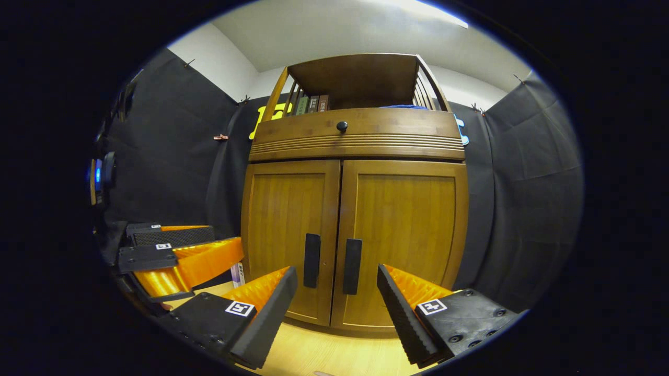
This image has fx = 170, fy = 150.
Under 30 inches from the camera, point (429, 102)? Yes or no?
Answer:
Yes
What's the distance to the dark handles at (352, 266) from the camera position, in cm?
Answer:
About 29.0 centimetres
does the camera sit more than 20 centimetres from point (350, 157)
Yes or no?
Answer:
Yes
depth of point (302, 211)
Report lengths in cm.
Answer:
About 35.8 centimetres
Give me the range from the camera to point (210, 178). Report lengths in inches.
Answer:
About 30.6 inches
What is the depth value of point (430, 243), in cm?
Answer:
About 27.8 centimetres
